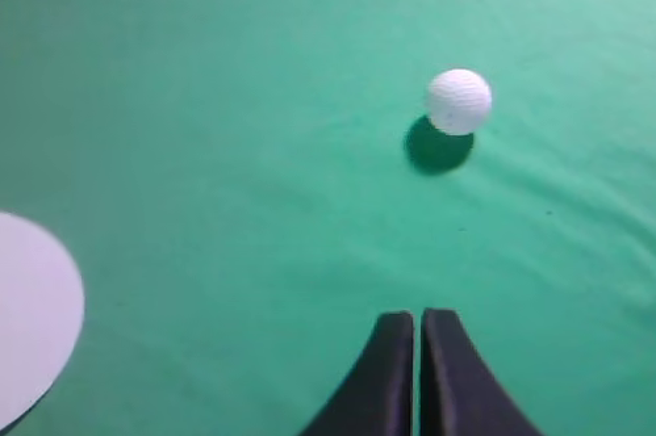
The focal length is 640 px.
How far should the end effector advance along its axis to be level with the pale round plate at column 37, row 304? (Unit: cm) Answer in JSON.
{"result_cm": 17.2}

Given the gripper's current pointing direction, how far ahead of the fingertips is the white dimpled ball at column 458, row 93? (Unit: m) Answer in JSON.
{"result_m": 0.265}

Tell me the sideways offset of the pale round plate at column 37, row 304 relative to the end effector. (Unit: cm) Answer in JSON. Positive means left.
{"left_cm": 18.4}

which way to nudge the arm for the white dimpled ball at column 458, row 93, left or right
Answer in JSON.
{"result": "right"}

